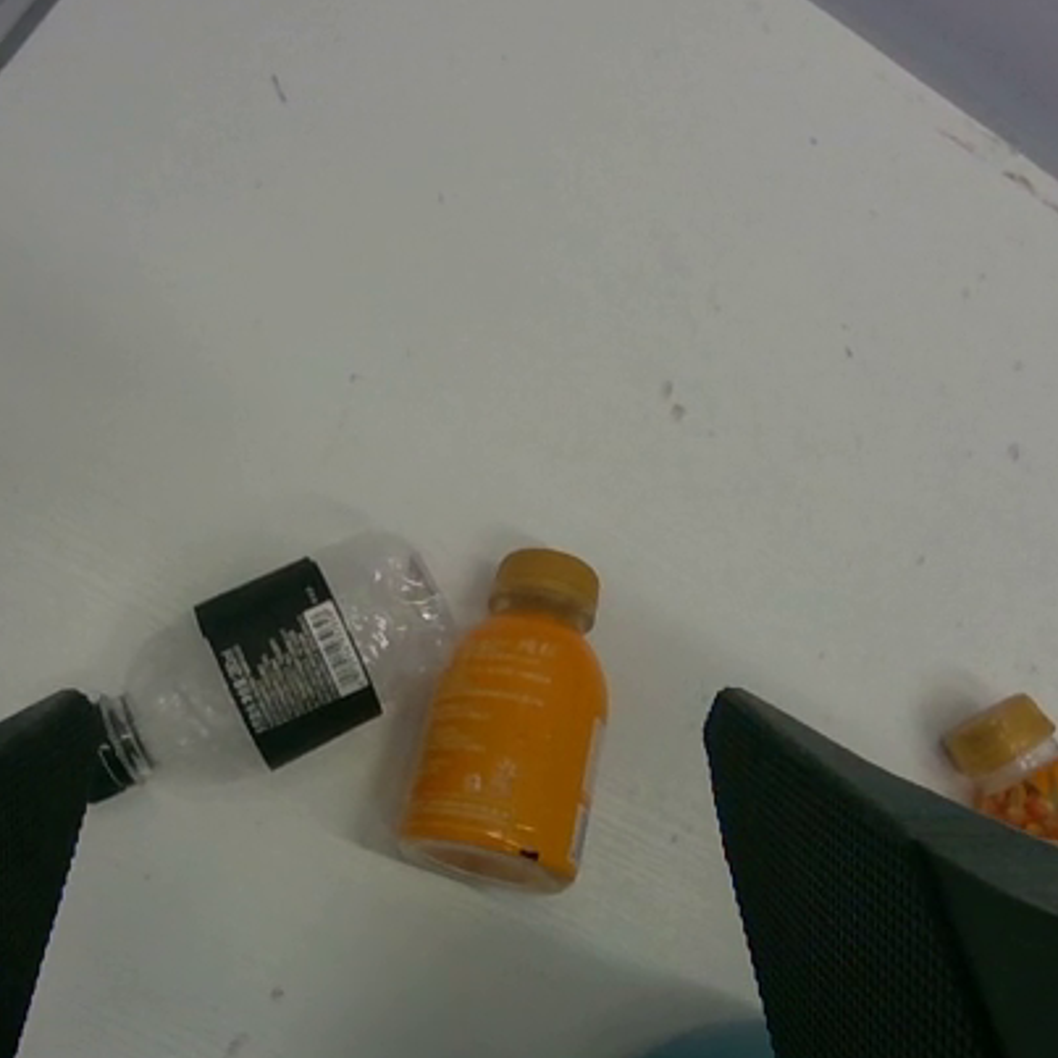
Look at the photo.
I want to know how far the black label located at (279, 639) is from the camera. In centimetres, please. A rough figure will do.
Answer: 32
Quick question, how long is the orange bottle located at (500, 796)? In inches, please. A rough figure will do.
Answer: 5
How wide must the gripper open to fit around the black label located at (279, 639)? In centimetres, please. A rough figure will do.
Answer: 4
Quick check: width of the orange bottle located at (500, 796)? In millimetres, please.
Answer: 57
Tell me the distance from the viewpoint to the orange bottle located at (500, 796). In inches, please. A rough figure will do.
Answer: 13
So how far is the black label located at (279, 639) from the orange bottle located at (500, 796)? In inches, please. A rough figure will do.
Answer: 3
